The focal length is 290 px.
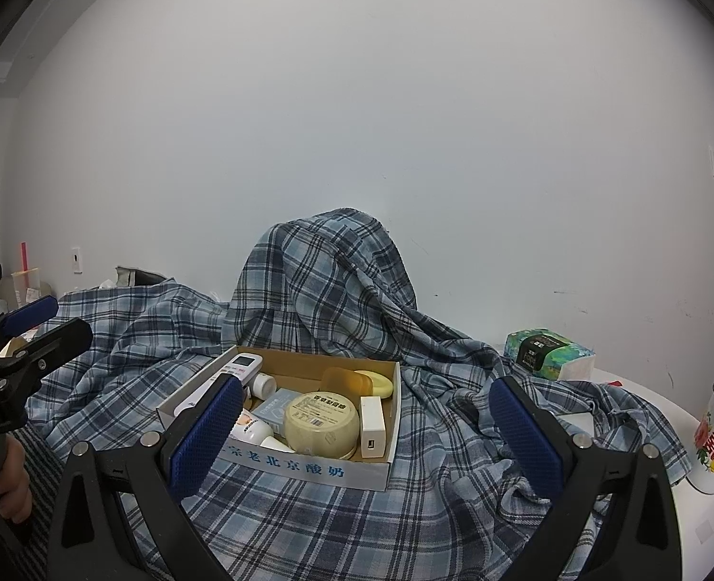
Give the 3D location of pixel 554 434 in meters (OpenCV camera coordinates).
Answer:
(0.056, 0.041, 0.062)

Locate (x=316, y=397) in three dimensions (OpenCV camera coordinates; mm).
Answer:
(-40, 107, 277)

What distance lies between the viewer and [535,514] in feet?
0.475

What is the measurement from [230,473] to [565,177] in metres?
0.671

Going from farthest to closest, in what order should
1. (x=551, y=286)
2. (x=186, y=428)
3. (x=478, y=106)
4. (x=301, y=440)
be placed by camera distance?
(x=551, y=286) > (x=478, y=106) > (x=301, y=440) > (x=186, y=428)

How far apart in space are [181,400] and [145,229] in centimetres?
52.7

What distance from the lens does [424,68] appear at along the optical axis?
0.418 m

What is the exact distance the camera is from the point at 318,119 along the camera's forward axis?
0.473m

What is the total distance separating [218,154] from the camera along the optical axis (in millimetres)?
516

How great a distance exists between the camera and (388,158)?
0.473 m

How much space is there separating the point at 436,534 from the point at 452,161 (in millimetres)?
516

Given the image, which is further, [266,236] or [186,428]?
[266,236]

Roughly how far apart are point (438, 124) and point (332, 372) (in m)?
0.440

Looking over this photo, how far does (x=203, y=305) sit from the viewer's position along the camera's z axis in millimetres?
470

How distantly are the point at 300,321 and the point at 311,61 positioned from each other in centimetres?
49.5

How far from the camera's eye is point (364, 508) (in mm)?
191

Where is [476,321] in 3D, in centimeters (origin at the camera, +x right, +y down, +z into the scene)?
(22.1, 5.7, 51.0)

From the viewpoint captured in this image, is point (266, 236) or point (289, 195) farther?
point (289, 195)

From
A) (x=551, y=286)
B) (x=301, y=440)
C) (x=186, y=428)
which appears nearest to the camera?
(x=186, y=428)

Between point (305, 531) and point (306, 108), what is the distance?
61.1 cm

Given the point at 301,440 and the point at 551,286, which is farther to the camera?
the point at 551,286

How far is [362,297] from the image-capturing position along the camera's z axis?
38.8 cm

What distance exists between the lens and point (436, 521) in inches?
6.70
